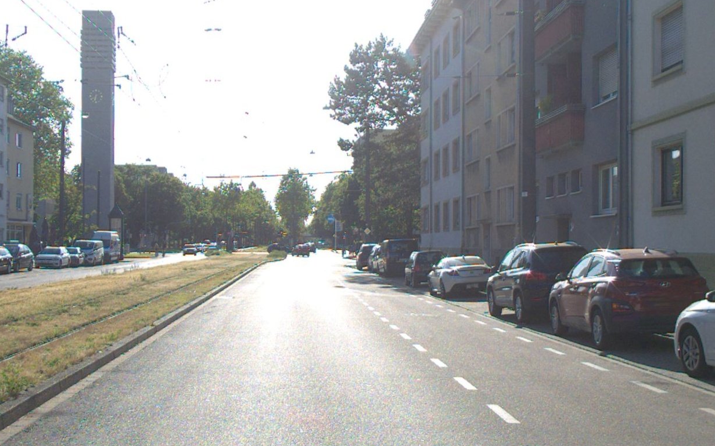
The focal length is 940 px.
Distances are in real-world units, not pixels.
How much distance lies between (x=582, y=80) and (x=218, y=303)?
42.8ft

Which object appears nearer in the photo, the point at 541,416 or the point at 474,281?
the point at 541,416

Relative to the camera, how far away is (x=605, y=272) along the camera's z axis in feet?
51.1

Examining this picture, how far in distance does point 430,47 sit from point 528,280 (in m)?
43.5

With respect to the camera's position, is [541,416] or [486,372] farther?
[486,372]

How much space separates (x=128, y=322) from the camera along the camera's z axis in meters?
18.4

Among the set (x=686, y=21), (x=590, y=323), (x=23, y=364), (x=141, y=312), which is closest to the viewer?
(x=23, y=364)

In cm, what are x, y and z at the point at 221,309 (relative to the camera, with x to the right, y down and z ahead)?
(-362, 218, 2470)

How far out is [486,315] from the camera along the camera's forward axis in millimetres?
24489

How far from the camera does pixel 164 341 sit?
53.1ft

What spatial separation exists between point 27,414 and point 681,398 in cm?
744

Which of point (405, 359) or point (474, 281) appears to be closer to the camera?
point (405, 359)

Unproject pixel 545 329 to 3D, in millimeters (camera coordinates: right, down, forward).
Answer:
(3963, 2155, 19994)

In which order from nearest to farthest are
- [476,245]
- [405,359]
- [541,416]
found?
[541,416] → [405,359] → [476,245]

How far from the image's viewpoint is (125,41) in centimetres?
2457

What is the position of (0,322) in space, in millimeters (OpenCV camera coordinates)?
(-6729, 1790, 17400)

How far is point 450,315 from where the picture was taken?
24317 millimetres

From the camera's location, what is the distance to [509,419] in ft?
29.9

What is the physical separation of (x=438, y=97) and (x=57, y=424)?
5235 cm

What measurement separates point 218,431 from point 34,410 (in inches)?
73.7

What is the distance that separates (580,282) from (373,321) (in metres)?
6.02

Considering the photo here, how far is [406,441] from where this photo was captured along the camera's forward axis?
7.99m

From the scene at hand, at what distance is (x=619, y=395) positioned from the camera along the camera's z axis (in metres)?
10.8
